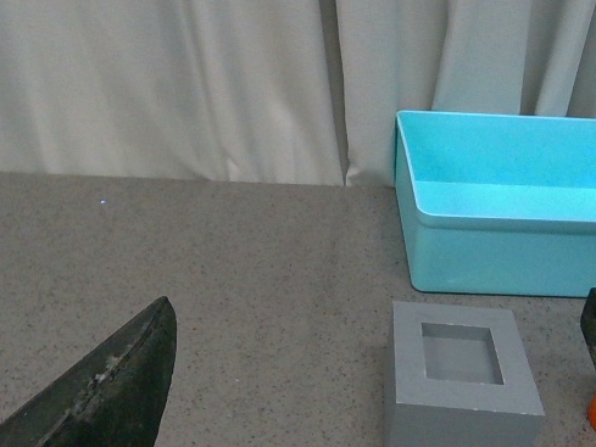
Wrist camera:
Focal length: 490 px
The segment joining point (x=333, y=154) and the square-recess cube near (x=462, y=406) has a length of 404 millimetres.
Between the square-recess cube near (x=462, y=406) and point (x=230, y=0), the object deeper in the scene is point (x=230, y=0).
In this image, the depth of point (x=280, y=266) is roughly 523 millimetres.
